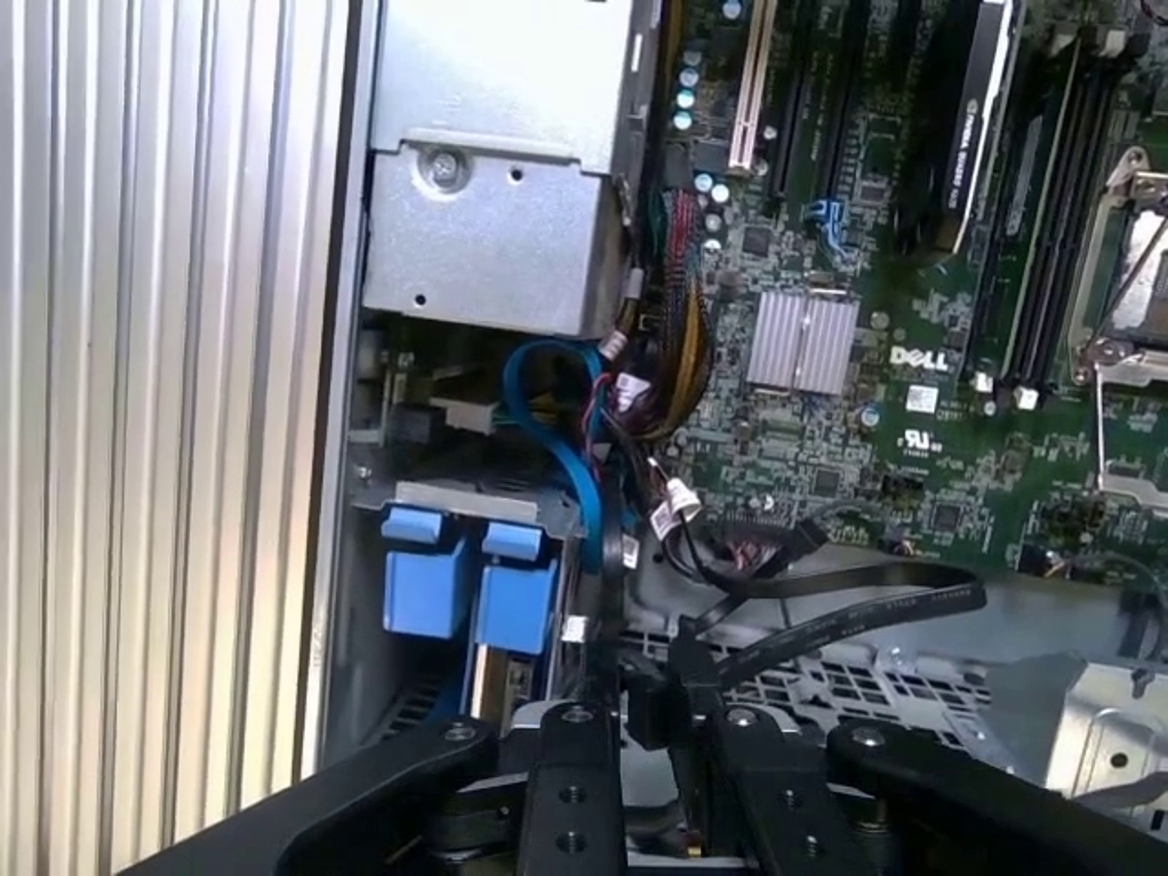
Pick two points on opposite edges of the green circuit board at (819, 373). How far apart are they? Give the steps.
Physical span ~ 15.5 cm
Edge pixels: (668, 453), (975, 292)
Apparent span = sqrt((975 - 668)**2 + (453 - 292)**2) = 347 px
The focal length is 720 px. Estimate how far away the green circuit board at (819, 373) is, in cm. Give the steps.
Distance = focal length * physical span / apparent span = 720 * 15.5 / 347 = 32.2 cm
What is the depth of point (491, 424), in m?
0.27
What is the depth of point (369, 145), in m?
0.19
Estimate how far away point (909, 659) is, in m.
0.36
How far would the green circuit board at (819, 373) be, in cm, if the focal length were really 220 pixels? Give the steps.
Distance = focal length * physical span / apparent span = 220 * 15.5 / 347 = 9.8 cm
